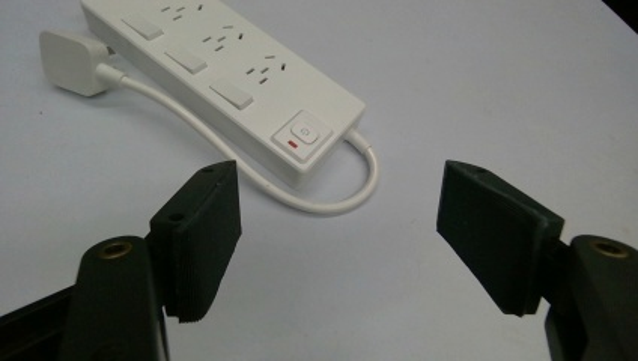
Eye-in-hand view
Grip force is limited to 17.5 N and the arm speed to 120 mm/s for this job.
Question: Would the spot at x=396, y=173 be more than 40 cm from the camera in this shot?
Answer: No.

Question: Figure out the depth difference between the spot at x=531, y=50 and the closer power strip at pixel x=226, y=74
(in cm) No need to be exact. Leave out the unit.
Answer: 17

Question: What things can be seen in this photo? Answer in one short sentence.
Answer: A white power strip with its cord and plug lies on a pale surface, with two dark gripper jaws in front.

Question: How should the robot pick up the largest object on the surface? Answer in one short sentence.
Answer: Grip it across its narrow width, and take care not to press the switches or snag the cord.

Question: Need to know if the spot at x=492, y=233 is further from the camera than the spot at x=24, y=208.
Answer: No.

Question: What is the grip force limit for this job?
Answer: 17.5 N

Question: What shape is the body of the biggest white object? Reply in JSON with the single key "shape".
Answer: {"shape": "long rectangular box"}

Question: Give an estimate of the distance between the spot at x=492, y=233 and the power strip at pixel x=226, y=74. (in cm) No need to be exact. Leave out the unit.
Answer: 21

